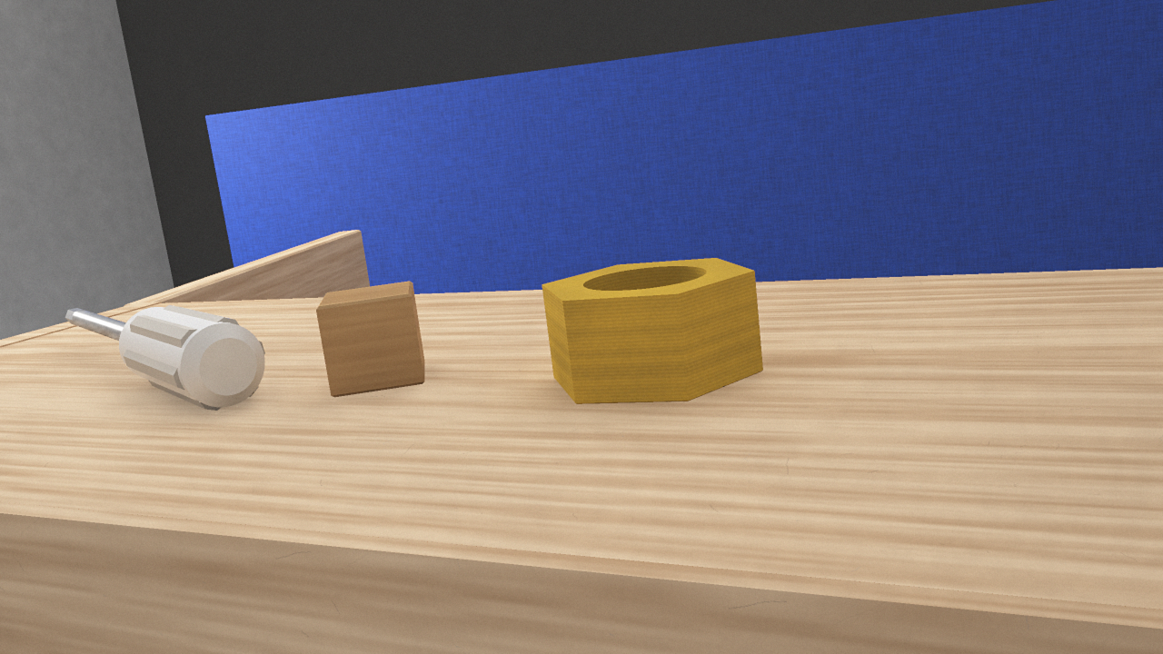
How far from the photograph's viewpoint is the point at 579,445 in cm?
17.5

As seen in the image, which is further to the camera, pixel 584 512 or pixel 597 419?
pixel 597 419

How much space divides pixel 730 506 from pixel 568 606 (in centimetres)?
2.7

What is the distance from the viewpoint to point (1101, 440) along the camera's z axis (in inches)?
5.86

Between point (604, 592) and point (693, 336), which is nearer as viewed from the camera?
point (604, 592)

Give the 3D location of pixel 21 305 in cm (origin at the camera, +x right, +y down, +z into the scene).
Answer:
(-229.2, -8.7, 424.7)

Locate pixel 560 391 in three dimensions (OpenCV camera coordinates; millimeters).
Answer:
(-4, 13, 210)

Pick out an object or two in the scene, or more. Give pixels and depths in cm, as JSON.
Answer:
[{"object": "cube", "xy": [371, 339], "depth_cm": 22.6}]

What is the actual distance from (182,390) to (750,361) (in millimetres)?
123

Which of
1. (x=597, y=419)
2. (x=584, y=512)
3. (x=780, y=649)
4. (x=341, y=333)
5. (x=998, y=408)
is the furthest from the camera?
(x=341, y=333)

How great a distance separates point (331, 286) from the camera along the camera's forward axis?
1.898ft

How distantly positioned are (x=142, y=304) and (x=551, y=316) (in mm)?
259

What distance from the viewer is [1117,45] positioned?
2.563 ft

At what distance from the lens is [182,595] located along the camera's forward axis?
0.529ft

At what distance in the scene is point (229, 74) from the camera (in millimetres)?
4605

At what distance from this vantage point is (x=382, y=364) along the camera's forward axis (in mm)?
227

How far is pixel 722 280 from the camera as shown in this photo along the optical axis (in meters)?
0.196

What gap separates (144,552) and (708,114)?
77.0 cm
